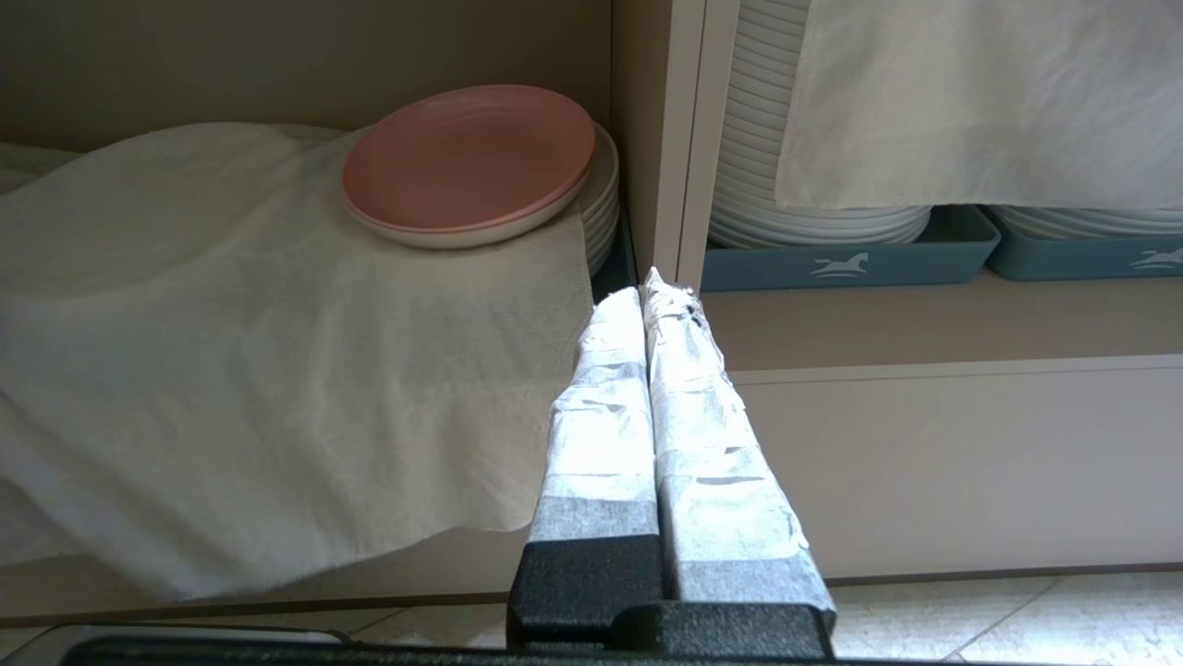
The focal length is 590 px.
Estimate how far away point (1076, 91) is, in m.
0.364
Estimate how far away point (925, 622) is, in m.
0.645
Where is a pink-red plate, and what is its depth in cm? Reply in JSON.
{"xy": [466, 169], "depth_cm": 45.2}
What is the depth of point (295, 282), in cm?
39.7
